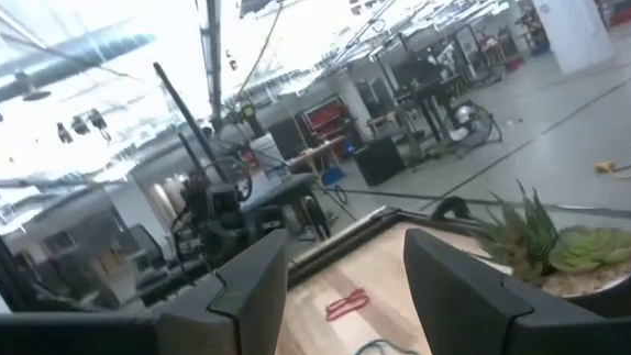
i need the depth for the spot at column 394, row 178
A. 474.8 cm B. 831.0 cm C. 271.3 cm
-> A
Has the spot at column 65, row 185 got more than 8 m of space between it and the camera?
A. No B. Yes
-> A
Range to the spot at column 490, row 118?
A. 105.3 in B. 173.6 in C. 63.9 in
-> B
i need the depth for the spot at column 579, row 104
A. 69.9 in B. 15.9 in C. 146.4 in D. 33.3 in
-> C
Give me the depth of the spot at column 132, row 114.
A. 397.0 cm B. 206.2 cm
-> A
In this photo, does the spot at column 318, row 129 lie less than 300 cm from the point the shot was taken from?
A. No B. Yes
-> A
